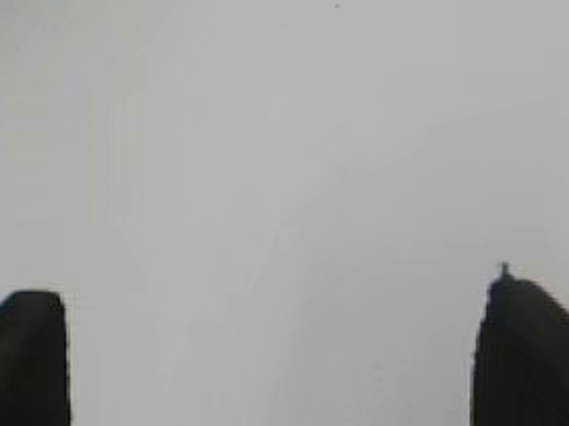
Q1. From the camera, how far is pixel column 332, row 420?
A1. Around 32.5 centimeters.

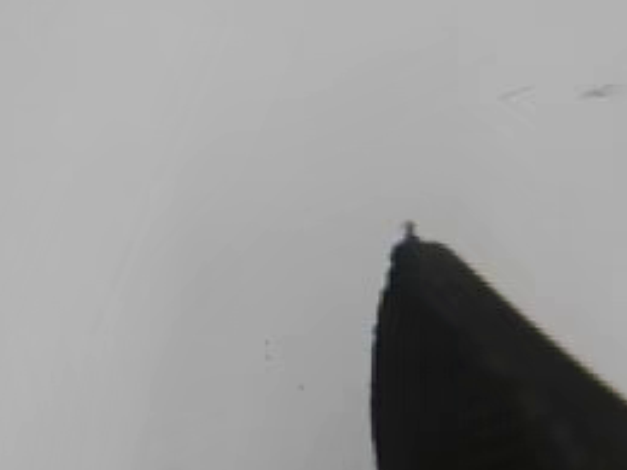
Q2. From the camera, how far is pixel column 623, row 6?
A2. Around 39.4 centimeters.

